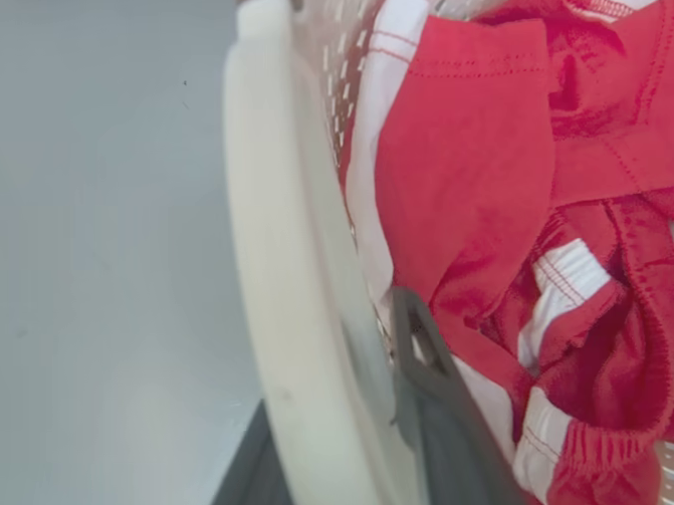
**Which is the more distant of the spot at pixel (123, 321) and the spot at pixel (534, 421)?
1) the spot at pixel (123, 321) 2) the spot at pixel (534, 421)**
1)

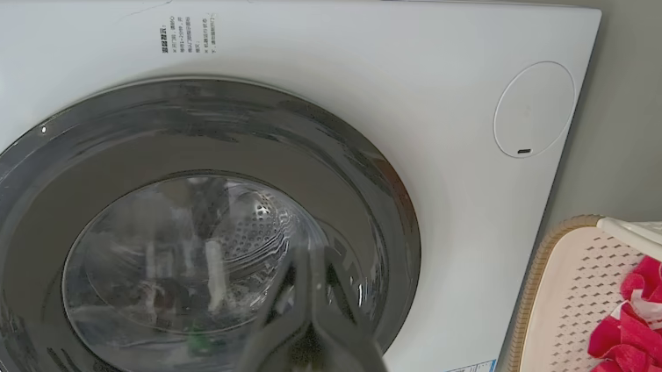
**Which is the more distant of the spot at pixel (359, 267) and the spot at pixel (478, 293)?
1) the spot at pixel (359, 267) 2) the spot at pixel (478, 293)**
2)

